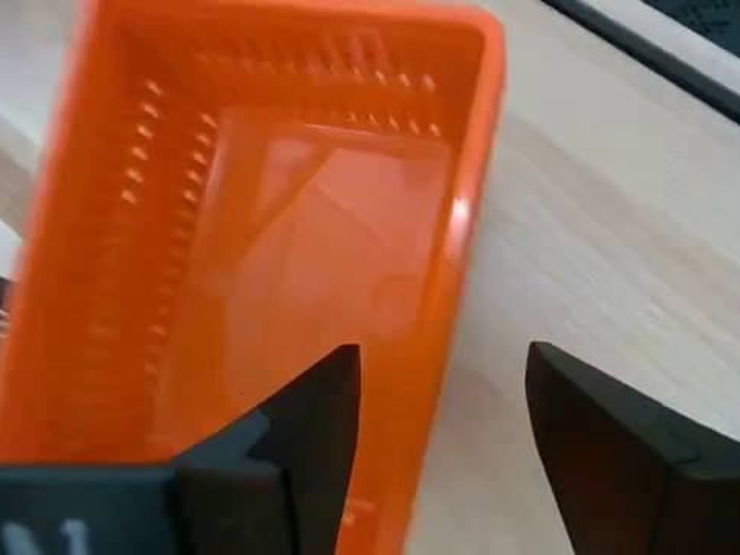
Question: I'm trying to tell which is farther from the camera, the spot at column 651, row 512 or the spot at column 25, row 364.
Answer: spot at column 25, row 364

Question: Measure the straight-line distance from the orange basket @ column 255, row 232 to the spot at column 705, row 343. (Unit: inches)
Answer: 6.2

Question: How far away does the orange basket @ column 255, row 232 sit from the point where this was shot? (Unit: inches)
Answer: 7.1

Question: Determine the distance from the spot at column 25, row 364 to the spot at column 551, row 207. (Unit: inches)
Answer: 6.6

Question: Any idea how far the spot at column 651, row 512 is from the spot at column 720, row 245? (Unit: inches)
Answer: 5.4

Question: Report the depth value at the spot at column 720, row 245. (Unit: inches)
Answer: 6.4

